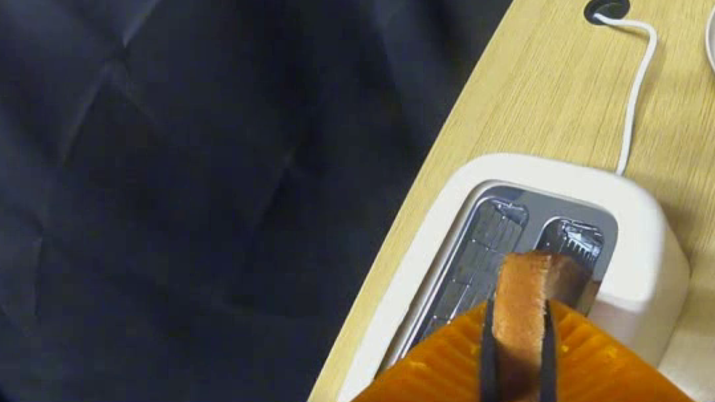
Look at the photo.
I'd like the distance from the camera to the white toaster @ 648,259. 13.5 centimetres
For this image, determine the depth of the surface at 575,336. 11.2 centimetres
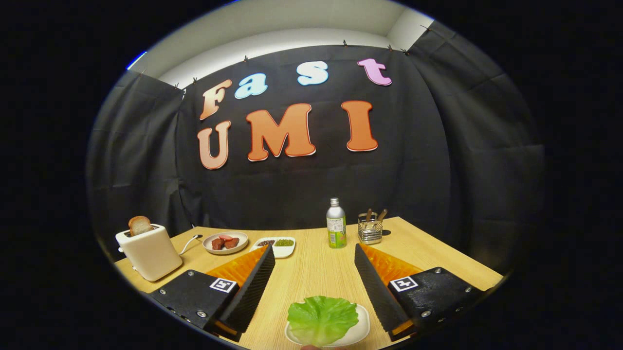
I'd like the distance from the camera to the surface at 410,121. 74.7 centimetres
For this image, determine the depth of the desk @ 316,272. 36.1 centimetres
